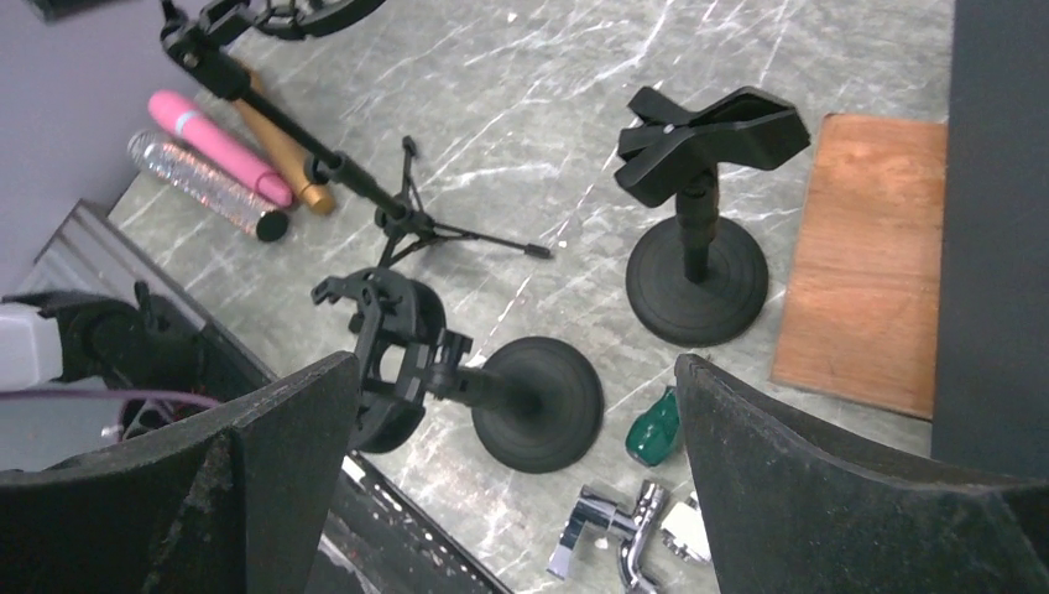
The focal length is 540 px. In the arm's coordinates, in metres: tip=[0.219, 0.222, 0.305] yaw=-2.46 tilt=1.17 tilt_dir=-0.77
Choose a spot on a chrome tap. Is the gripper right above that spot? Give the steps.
Chrome tap: at (595, 510)
Going straight down, the gripper lands at: (635, 420)
Offset right in the image ≈ -0.028 m
Offset up in the image ≈ -0.065 m
Image right, in the arm's axes = (cos(yaw), sin(yaw)) = (cos(-2.46), sin(-2.46)) = (-0.777, -0.630)
Image up, in the arm's axes = (-sin(yaw), cos(yaw)) = (0.630, -0.777)
Move = offset right × image right + offset up × image up = -0.028 × (-0.777, -0.630) + (-0.065) × (0.630, -0.777) = (-0.019, 0.068) m
Target = tip + move = (0.219, 0.222) + (-0.019, 0.068) = (0.200, 0.290) m
Length of the move = √((-0.019)² + 0.068²) = 0.071 m
Lined up (within 0.02 m)? 0.071 ≥ 0.02, so no
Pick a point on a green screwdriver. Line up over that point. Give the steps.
Green screwdriver: at (653, 438)
Going straight down, the gripper lands at: (635, 420)
Offset right in the image ≈ 0.016 m
Offset up in the image ≈ -0.015 m
Image right, in the arm's axes = (cos(yaw), sin(yaw)) = (cos(-2.46), sin(-2.46)) = (-0.777, -0.630)
Image up, in the arm's axes = (-sin(yaw), cos(yaw)) = (0.630, -0.777)
Move = offset right × image right + offset up × image up = 0.016 × (-0.777, -0.630) + (-0.015) × (0.630, -0.777) = (-0.022, 0.002) m
Target = tip + move = (0.219, 0.222) + (-0.022, 0.002) = (0.197, 0.224) m
Length of the move = √((-0.022)² + 0.002²) = 0.022 m
Already lined up (within 0.02 m)? 0.022 ≥ 0.02, so no
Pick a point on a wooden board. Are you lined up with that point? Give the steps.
Wooden board: at (857, 333)
Going straight down, the gripper lands at: (635, 420)
Offset right in the image ≈ 0.163 m
Offset up in the image ≈ 0.057 m
Image right, in the arm's axes = (cos(yaw), sin(yaw)) = (cos(-2.46), sin(-2.46)) = (-0.777, -0.630)
Image up, in the arm's axes = (-sin(yaw), cos(yaw)) = (0.630, -0.777)
Move = offset right × image right + offset up × image up = 0.163 × (-0.777, -0.630) + 0.057 × (0.630, -0.777) = (-0.091, -0.147) m
Target = tip + move = (0.219, 0.222) + (-0.091, -0.147) = (0.128, 0.075) m
Length of the move = √((-0.091)² + (-0.147)²) = 0.173 m
Lined up (within 0.02 m)? 0.173 ≥ 0.02, so no
